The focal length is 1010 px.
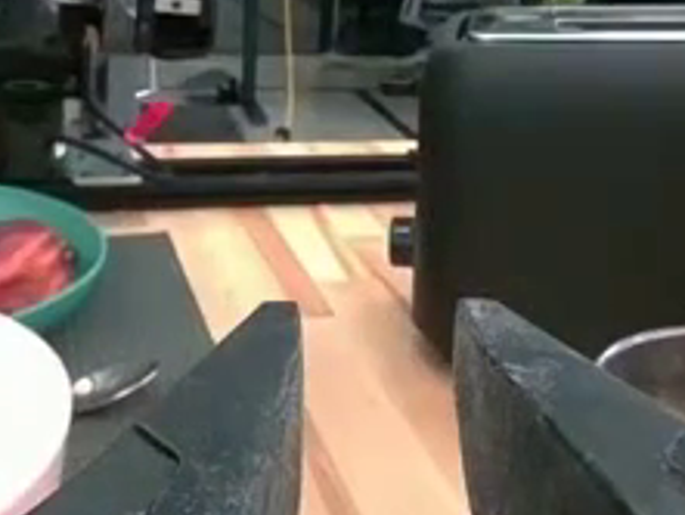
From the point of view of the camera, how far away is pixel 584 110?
1.581 ft

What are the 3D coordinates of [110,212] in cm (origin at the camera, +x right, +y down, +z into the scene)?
(-17.3, -3.4, 74.8)

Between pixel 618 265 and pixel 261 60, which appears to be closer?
pixel 618 265

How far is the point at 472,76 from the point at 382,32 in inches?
168.49

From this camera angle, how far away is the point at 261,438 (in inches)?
2.99

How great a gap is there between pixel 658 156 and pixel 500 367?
0.42 metres

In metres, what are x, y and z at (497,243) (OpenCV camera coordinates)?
(0.076, -0.008, 0.506)

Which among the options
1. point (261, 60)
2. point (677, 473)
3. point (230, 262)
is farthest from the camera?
point (261, 60)

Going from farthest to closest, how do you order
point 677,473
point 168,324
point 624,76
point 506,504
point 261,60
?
1. point 261,60
2. point 168,324
3. point 624,76
4. point 506,504
5. point 677,473

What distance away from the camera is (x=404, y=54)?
15.410ft

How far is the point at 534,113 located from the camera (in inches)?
19.00

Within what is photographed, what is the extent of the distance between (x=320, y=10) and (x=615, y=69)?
4.25 metres

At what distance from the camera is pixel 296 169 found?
83.1 centimetres

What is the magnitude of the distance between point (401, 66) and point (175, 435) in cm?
474.4

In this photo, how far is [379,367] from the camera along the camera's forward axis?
0.55 m

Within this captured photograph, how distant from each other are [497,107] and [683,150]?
3.64 inches

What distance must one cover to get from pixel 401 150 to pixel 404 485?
0.52 meters

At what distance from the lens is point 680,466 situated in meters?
0.07

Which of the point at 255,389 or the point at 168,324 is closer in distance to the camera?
the point at 255,389

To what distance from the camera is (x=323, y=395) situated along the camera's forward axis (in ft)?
1.69

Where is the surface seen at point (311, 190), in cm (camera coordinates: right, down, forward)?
(-2.5, -5.4, 80.3)

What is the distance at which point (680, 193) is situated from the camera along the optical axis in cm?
49.6

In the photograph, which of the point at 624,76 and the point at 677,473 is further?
the point at 624,76
